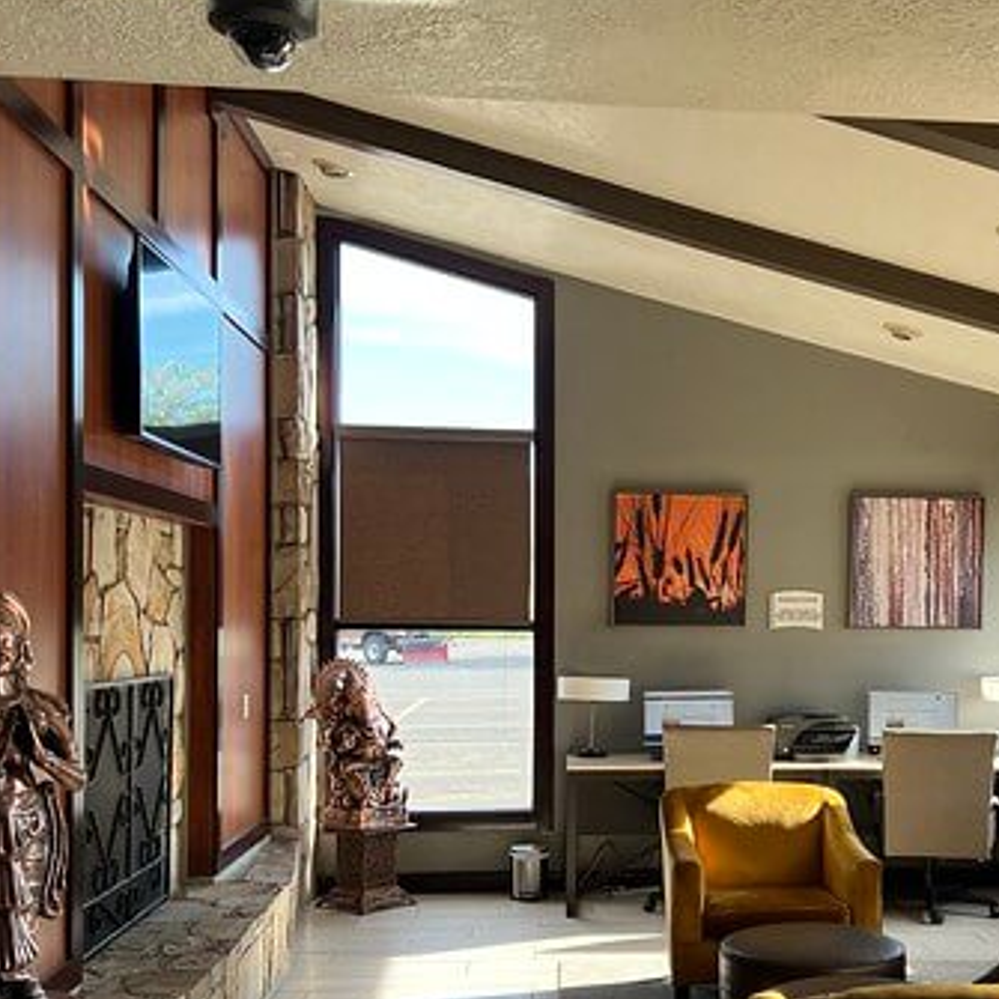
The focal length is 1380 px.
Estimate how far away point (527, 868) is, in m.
7.164
